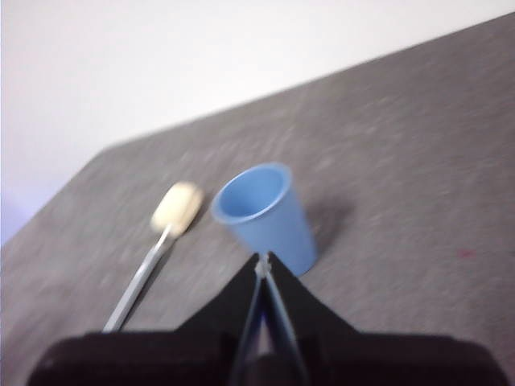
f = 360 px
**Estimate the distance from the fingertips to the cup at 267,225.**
19 cm

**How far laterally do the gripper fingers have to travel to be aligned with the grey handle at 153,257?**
Left by 15 cm

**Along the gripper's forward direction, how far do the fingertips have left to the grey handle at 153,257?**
32 cm

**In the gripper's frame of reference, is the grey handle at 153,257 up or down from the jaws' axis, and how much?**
Down by 20 cm

